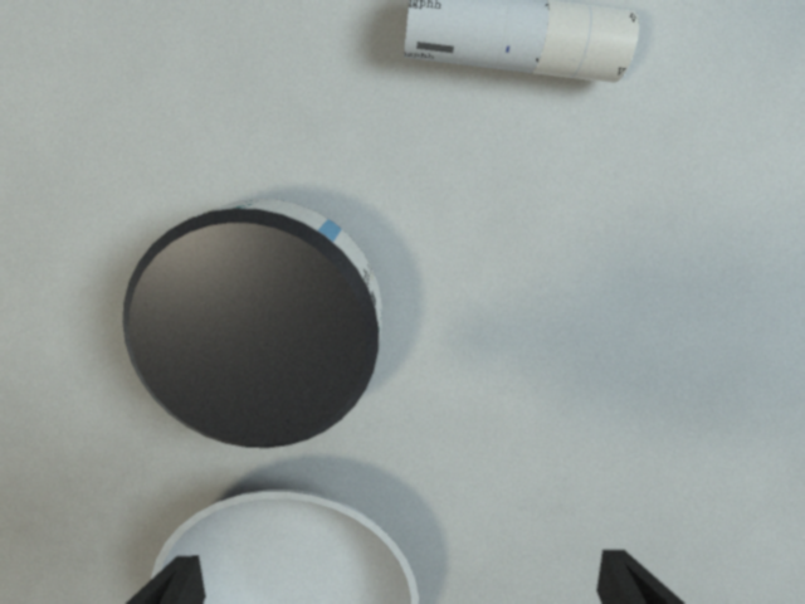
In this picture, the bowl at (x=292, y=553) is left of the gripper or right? Left
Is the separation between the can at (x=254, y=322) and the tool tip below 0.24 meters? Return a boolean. True
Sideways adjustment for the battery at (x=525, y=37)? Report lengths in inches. Right 1.5 inches
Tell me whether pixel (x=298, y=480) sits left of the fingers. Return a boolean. True
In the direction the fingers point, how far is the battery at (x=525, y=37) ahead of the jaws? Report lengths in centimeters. 9.9 centimeters
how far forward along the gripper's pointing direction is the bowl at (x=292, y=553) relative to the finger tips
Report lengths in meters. 0.108 meters
